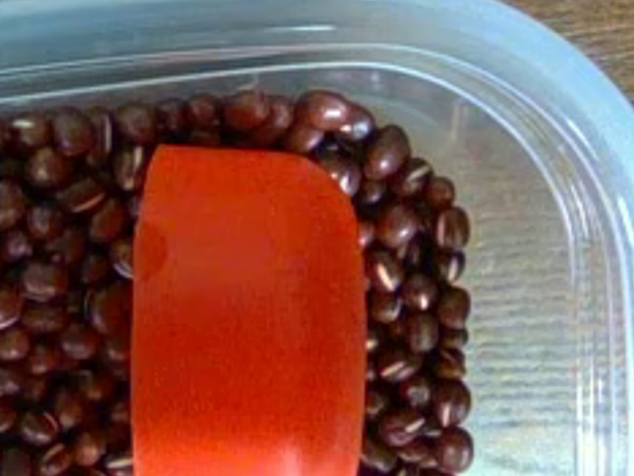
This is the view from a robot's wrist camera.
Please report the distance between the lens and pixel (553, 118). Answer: 0.107m
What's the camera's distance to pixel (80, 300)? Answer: 0.124m
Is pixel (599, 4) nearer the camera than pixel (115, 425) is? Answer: No
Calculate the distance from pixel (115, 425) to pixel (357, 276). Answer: 0.042m
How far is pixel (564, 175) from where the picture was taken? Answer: 0.112m
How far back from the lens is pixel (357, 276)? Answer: 0.115m
